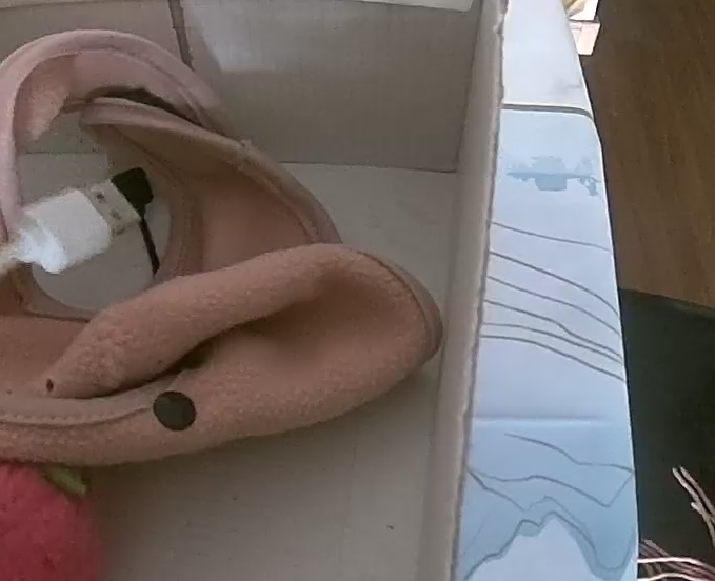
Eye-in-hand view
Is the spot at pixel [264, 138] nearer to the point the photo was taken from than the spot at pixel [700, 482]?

Yep

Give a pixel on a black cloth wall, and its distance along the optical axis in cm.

I can't answer that: there isn't a black cloth wall in the photo.

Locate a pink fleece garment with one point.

[236, 321]

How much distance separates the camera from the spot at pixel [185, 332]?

About 20.9 centimeters

